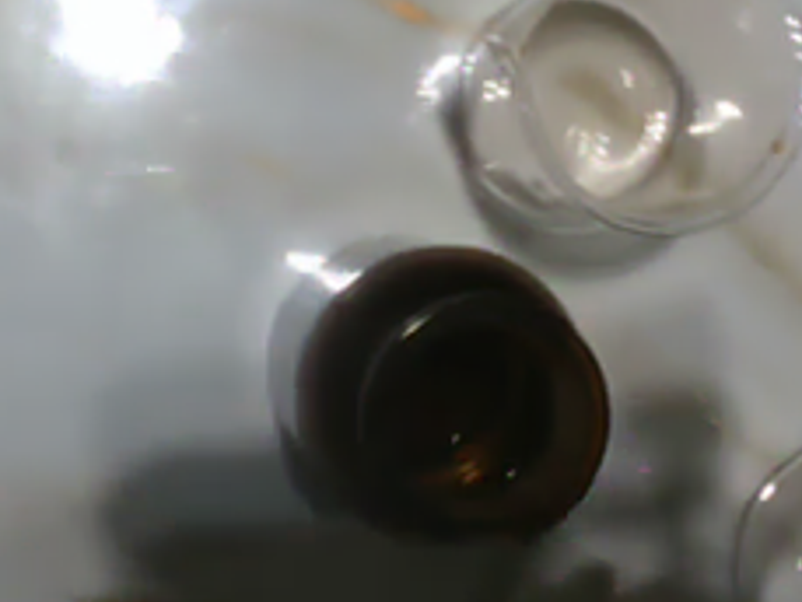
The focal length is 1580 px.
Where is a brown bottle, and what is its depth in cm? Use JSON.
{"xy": [443, 400], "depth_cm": 26.9}
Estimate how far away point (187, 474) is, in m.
0.351
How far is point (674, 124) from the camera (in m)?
0.370
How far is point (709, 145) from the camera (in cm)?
37.2
